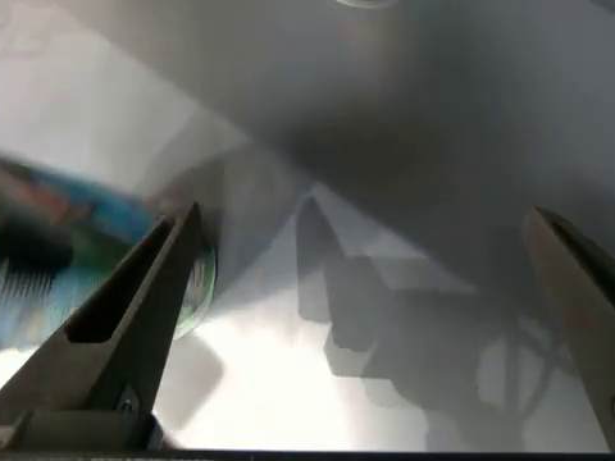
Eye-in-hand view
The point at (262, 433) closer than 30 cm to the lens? yes
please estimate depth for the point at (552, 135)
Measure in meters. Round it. 0.20 m
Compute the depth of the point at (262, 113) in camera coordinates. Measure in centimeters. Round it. 24 cm
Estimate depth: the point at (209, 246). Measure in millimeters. 226 mm
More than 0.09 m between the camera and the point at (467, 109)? yes
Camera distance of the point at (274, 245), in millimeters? 223 mm
